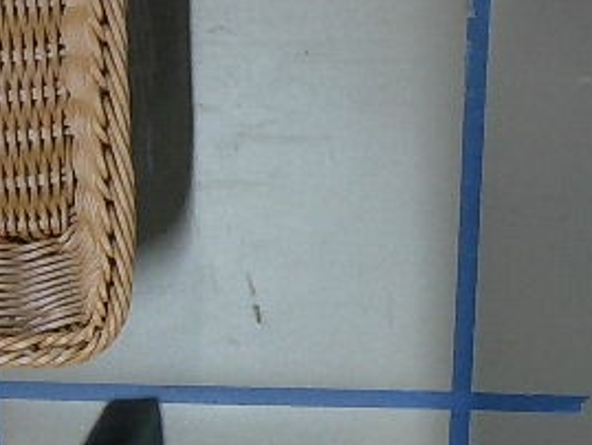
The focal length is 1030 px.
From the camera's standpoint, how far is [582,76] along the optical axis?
457mm

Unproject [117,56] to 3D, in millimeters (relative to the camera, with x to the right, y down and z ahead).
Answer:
(-70, -66, 411)

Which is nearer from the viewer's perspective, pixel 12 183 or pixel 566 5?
pixel 566 5

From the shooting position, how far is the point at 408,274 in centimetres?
49.5

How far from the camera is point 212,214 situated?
496mm

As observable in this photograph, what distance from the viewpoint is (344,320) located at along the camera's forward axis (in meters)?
0.506

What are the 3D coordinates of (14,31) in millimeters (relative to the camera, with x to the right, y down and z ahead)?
(-124, -85, 467)

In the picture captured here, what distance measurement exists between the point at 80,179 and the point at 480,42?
18.9cm

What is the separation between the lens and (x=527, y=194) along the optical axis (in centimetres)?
47.7

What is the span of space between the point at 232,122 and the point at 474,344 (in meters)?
0.160

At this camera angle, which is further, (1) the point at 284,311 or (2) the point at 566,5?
(1) the point at 284,311

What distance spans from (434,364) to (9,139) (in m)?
0.227

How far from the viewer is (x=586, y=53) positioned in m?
0.454

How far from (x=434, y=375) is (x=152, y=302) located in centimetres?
14.3

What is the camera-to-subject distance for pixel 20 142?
0.482m

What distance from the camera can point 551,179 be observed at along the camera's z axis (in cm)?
47.4

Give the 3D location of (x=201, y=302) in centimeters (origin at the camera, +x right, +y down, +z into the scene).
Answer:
(-4.5, 3.9, 51.1)

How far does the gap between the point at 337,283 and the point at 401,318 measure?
1.41 inches

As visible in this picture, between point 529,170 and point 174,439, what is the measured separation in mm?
224

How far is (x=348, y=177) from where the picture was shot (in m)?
0.483
